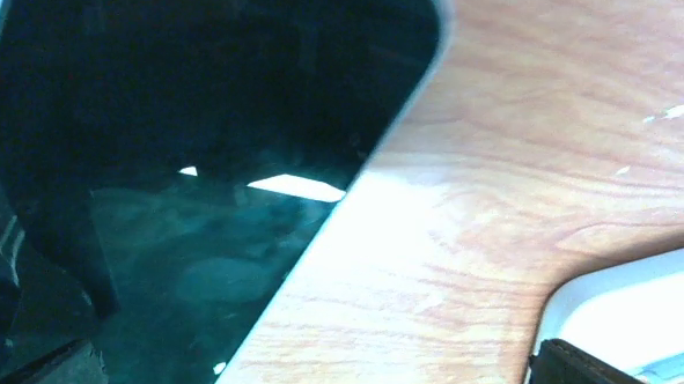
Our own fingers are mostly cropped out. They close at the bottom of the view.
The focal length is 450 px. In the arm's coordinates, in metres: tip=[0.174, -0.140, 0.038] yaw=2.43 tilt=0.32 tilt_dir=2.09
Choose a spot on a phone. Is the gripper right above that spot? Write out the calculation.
Phone: pixel (189, 87)
Going straight down, the gripper lands at: (281, 276)
Gap right in the image ≈ -0.016 m
Gap up in the image ≈ 0.054 m
Image right, in the arm's axes = (cos(yaw), sin(yaw)) = (cos(2.43), sin(2.43)) = (-0.757, 0.653)
Image up, in the arm's axes = (-sin(yaw), cos(yaw)) = (-0.653, -0.757)
Move = gap right × image right + gap up × image up = -0.016 × (-0.757, 0.653) + 0.054 × (-0.653, -0.757) = (-0.023, -0.051) m
New position = tip + move = (0.174, -0.140) + (-0.023, -0.051) = (0.151, -0.191) m
Length of the move = √((-0.023)² + (-0.051)²) = 0.056 m
Lined up (within 0.02 m)? 0.056 ≥ 0.02, so no
